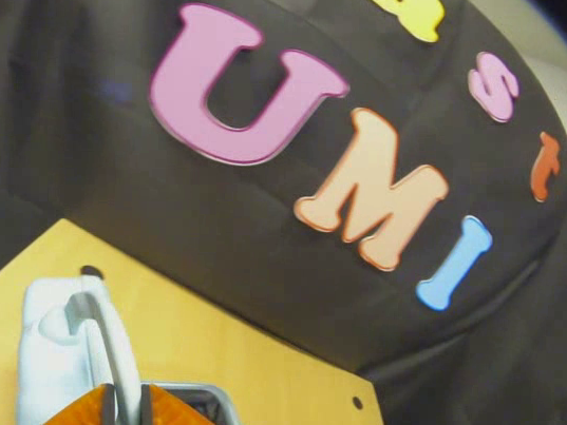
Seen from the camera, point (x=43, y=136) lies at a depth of 21.3 inches.
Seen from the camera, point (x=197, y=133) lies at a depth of 22.6 inches.
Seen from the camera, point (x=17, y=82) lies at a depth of 18.7 inches.
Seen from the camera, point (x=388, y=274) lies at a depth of 30.3 inches.
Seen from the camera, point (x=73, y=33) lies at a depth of 17.7 inches.
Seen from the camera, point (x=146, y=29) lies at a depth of 18.5 inches.
